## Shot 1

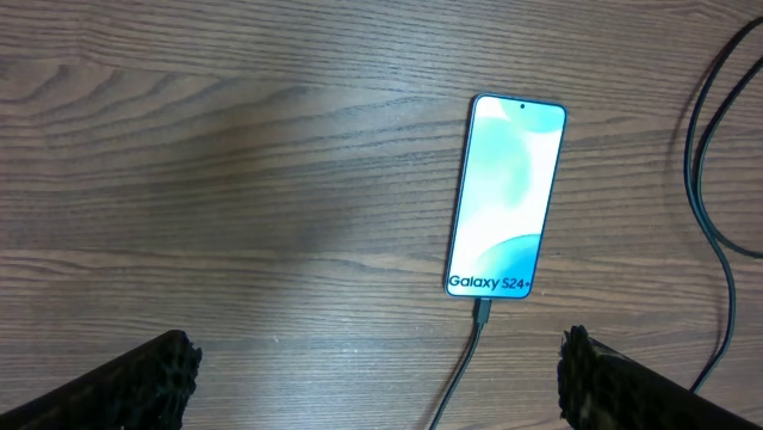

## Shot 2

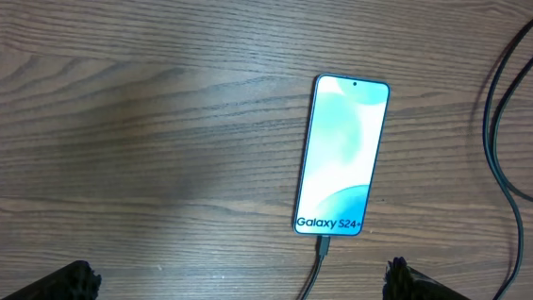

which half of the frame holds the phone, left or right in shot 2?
Right
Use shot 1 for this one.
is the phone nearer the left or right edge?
Right
